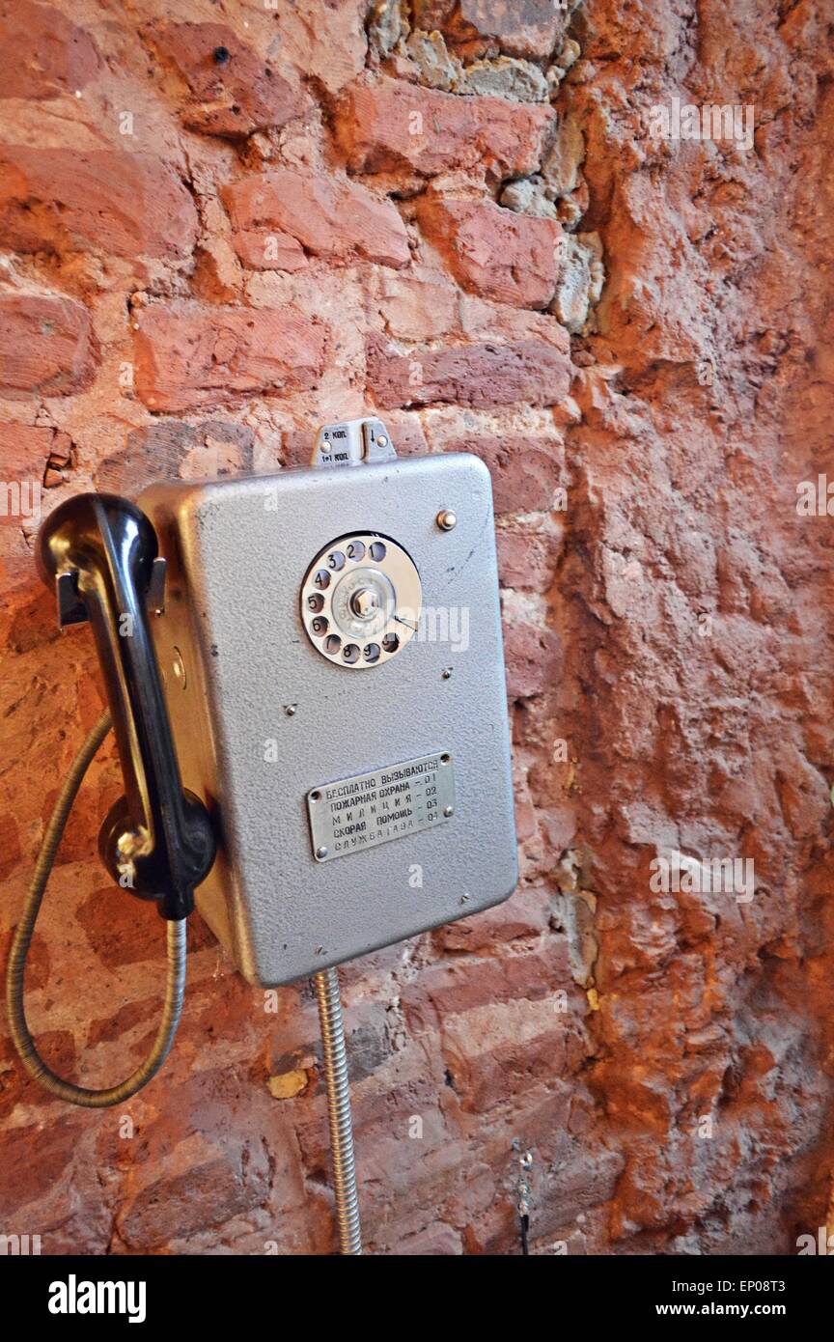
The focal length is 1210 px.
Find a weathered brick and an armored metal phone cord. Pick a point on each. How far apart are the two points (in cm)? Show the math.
Weathered brick: pixel (438, 130), depth ≈ 81.1 cm
Armored metal phone cord: pixel (340, 1111), depth ≈ 78.0 cm
Difference in the image plane ≈ 65.2 cm
Depth difference = 81.1 − 78.0 = 3.1 cm
Total distance = √(difference in the image plane² + depth difference²) = √(65.2² + 3.1²) = 65.3 cm
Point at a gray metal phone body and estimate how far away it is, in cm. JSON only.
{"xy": [329, 708], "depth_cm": 70.1}
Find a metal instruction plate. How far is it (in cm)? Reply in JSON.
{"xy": [381, 805], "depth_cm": 72.5}
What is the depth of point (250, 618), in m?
0.671
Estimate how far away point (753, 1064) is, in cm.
97.9
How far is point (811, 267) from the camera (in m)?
0.918
